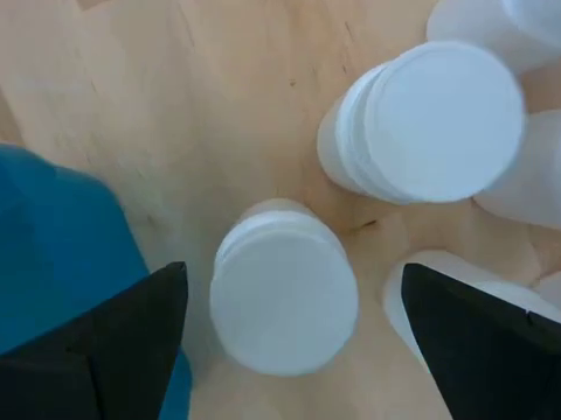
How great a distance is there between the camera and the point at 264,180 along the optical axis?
6.30 inches

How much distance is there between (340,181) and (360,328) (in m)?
0.068

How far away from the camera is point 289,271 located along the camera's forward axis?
8.8cm

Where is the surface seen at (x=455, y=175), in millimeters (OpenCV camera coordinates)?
(41, -8, 90)

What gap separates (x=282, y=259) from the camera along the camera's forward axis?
8.7 cm

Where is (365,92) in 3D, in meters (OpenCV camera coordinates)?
(0.021, -0.030, 0.097)

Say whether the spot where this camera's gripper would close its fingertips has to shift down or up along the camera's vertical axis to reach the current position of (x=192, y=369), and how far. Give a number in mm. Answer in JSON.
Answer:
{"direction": "down", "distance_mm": 51}

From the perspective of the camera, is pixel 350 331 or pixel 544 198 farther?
pixel 544 198

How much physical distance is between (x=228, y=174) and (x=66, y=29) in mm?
90

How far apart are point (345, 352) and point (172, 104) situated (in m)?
0.131

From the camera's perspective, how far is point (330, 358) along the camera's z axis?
88 mm

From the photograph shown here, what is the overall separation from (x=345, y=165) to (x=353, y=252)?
58 millimetres

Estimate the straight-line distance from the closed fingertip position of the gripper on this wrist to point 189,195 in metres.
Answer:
0.071

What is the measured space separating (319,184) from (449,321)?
86 mm

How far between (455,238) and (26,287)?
0.616ft

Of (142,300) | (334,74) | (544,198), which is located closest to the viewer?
(142,300)

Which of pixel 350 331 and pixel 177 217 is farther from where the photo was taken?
pixel 177 217

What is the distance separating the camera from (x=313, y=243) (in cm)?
8.6

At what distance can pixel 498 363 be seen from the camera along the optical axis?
7.1 centimetres

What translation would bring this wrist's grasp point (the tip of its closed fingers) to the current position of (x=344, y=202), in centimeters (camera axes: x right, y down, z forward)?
(2.2, -2.3, 5.2)

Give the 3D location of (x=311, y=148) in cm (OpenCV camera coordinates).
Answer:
(1.3, -2.6, 16.0)

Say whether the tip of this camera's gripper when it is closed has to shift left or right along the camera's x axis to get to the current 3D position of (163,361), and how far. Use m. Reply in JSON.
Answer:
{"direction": "left", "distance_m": 0.032}

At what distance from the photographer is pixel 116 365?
0.208 ft

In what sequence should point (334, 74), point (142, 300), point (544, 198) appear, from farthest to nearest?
point (334, 74)
point (544, 198)
point (142, 300)

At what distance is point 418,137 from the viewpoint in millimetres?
90

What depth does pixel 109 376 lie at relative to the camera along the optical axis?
61 millimetres

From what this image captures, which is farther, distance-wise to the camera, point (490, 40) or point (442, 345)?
point (490, 40)
